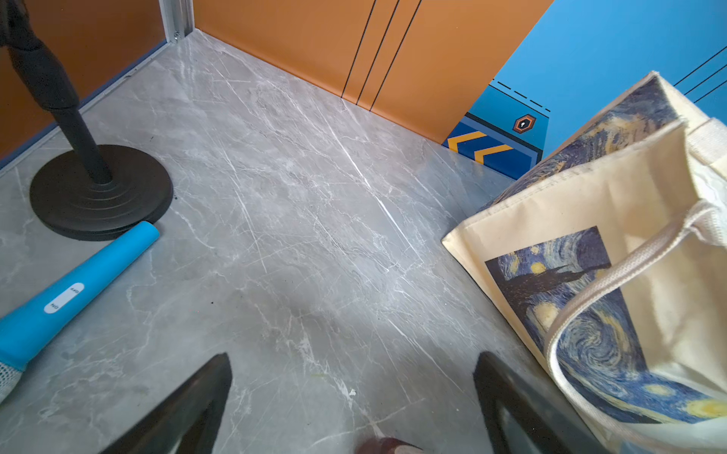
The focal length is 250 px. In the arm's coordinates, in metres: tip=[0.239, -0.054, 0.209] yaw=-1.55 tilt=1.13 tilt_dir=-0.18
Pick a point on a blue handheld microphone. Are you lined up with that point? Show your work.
Blue handheld microphone: pixel (75, 290)
Going straight down, the gripper lands at: (275, 397)
Gap right in the picture ~ -0.180 m
Gap up in the picture ~ 0.066 m
Picture right, in the arm's axes = (cos(yaw), sin(yaw)) = (cos(-1.55), sin(-1.55)) = (0.021, -1.000)
Picture up, in the arm's axes = (-sin(yaw), cos(yaw)) = (1.000, 0.021)
Move = gap right * picture right + gap up * picture up = -0.180 * (0.021, -1.000) + 0.066 * (1.000, 0.021) = (0.062, 0.181) m
Target = tip + move = (0.239, -0.054) + (0.062, 0.181) = (0.301, 0.127) m
Distance to move = sqrt(0.062**2 + 0.181**2) = 0.191 m
Lined up (within 0.02 m)? 0.191 >= 0.02, so no
